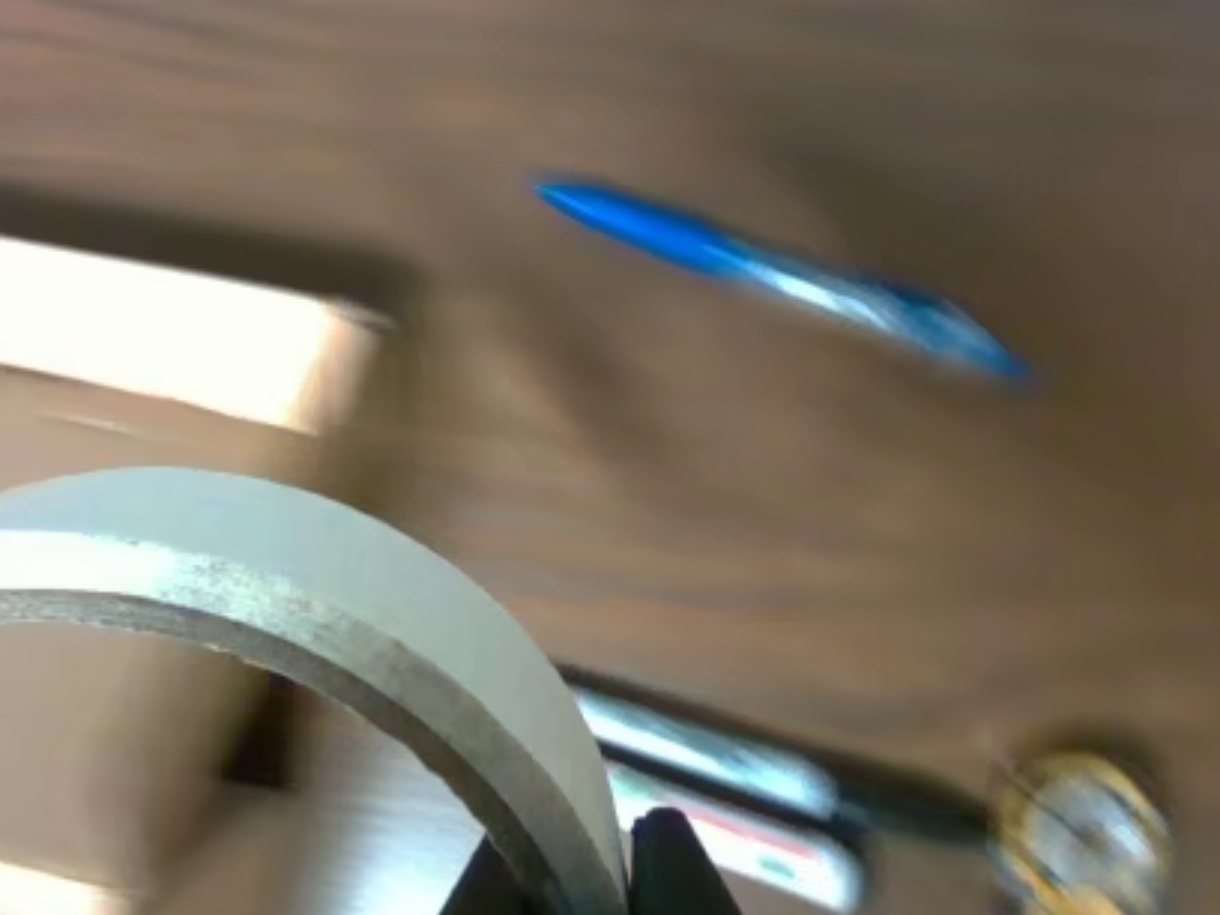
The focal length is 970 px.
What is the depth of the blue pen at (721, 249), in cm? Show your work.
Real size: about 14.3 cm
Endpoints: (543, 184), (1012, 355)
Size in the image = sqrt((1012 - 543)^2 + (355 - 184)^2) = 499 px
Distance = focal length * real size / size in the image = 970 * 14.3 / 499 = 27.8 cm
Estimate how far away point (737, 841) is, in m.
0.258
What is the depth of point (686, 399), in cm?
27.9
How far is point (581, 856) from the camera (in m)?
0.078
